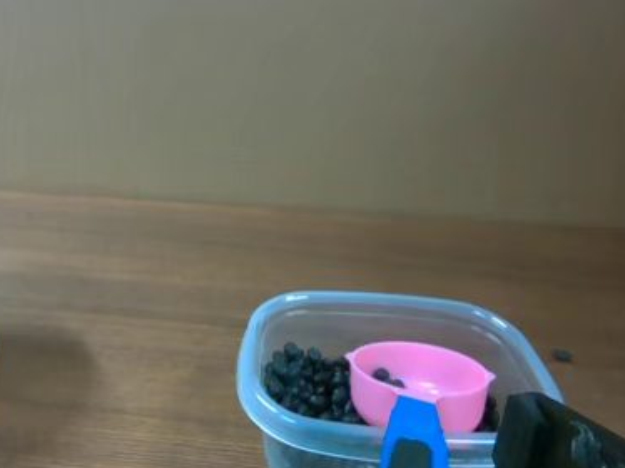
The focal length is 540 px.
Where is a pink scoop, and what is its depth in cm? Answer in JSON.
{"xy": [445, 378], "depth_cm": 31.9}
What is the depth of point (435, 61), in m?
0.566
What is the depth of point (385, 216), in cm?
62.8
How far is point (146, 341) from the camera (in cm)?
40.7
